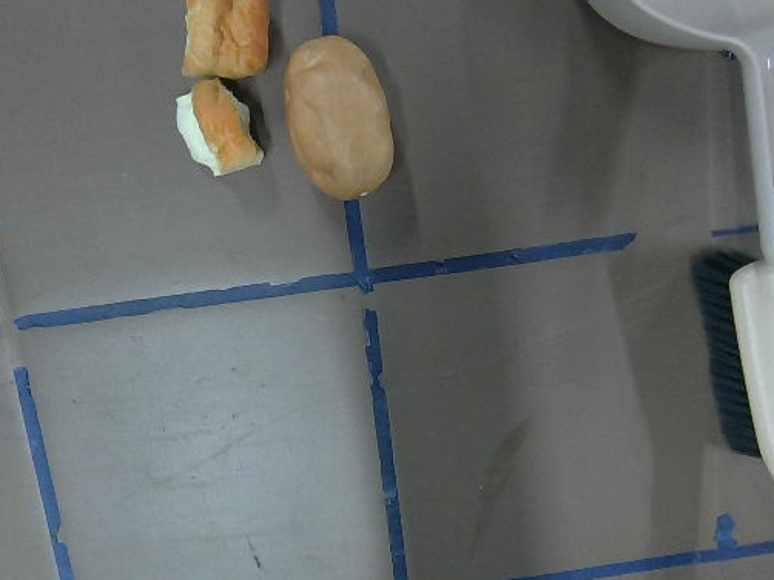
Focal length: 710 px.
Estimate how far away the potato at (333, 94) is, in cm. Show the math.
Physical span ~ 9.1 cm
Endpoints: (324, 37), (351, 198)
Span in the image = sqrt((351 - 324)**2 + (198 - 37)**2) = 163 px
Distance = focal length * physical span / span in the image = 710 * 9.1 / 163 = 39.6 cm
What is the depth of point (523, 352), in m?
0.491
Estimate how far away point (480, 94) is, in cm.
45.6
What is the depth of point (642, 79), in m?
0.457
